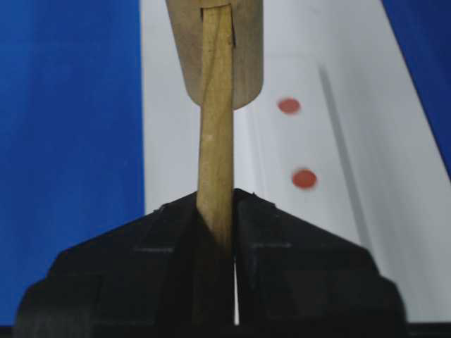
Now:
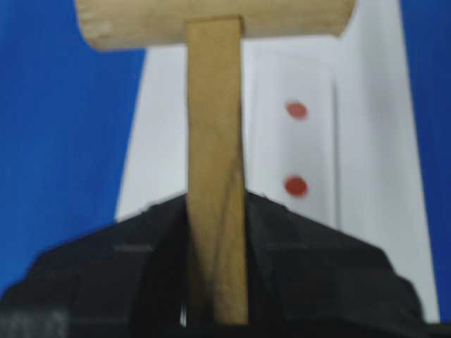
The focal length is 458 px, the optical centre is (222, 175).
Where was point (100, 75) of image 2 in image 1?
[108, 134]
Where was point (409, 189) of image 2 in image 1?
[425, 159]
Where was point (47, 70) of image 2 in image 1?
[63, 143]
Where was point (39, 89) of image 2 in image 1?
[60, 160]
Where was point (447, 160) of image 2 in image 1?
out of view
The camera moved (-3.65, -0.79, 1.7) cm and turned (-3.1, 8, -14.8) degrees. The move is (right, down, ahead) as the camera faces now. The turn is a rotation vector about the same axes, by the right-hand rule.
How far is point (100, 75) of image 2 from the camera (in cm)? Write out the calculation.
Same point in image 1: (108, 134)
Lens distortion: small
With the camera's turn undone = (108, 134) rotated by (3.1, -8, 14.8) degrees = (55, 69)
Disparity in x = 55 - 100 = -45 px
Pixels from centre = 55 - 222 = -167 px
Depth = (focal length * move right - pixels from centre * move ahead) / disparity = (458 * (-3.65) - (-167) * 1.7) / (-45) = (-1671.7 - (-283.9)) / (-45) = -1387.8 / (-45) = 30.8 cm
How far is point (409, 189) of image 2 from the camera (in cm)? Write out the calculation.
Same point in image 1: (425, 159)
Lens distortion: small
With the camera's turn undone = (425, 159) rotated by (3.1, -8, 14.8) degrees = (354, 178)
Disparity in x = 354 - 409 = -55 px
Pixels from centre = 354 - 222 = 132 px
Depth = (focal length * move right - pixels from centre * move ahead) / disparity = (458 * (-3.65) - 132 * 1.7) / (-55) = (-1671.7 - 224.4) / (-55) = -1896.1 / (-55) = 34.5 cm
